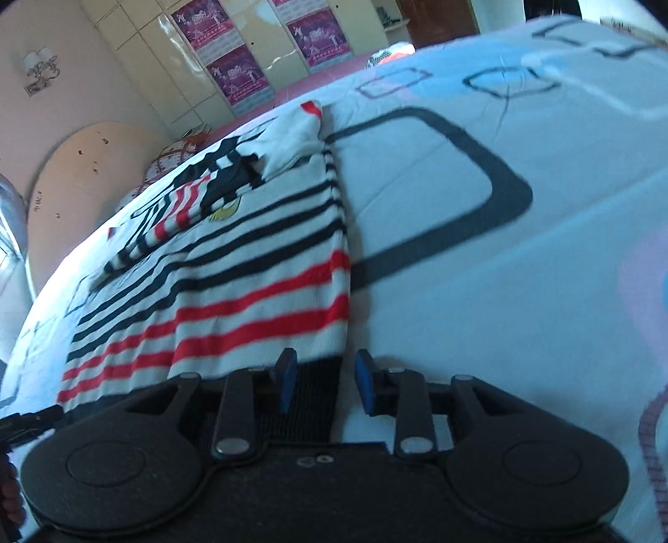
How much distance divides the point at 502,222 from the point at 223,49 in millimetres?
2741

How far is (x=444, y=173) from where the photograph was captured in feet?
0.797

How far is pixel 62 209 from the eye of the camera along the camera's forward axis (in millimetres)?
1108

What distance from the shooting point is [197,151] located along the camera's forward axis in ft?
5.878

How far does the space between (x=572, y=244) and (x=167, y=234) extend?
43.6cm

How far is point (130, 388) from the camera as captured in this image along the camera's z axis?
242 millimetres

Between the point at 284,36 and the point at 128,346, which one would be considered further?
the point at 284,36

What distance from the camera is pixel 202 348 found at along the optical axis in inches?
9.06

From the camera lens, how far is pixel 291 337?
0.203 meters

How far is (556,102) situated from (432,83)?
18.7 cm

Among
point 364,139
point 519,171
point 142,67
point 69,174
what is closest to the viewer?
point 519,171

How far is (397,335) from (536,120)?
0.269 meters

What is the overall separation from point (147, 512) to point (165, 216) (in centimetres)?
44.7

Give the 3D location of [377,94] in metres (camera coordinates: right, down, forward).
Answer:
(0.075, -0.285, 0.407)

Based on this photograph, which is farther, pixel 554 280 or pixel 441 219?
pixel 441 219

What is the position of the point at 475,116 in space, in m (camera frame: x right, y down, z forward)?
(0.158, -0.180, 0.276)

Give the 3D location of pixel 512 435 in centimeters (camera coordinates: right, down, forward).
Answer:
(4.2, 3.4, 5.6)

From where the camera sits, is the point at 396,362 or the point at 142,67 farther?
the point at 142,67

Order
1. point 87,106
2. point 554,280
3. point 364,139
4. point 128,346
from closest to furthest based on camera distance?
point 554,280 < point 128,346 < point 364,139 < point 87,106

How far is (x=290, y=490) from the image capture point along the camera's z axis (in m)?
0.048

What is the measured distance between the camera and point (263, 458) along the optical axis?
56 millimetres

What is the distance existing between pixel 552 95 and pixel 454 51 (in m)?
0.300

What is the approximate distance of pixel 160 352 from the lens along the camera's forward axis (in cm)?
25.1
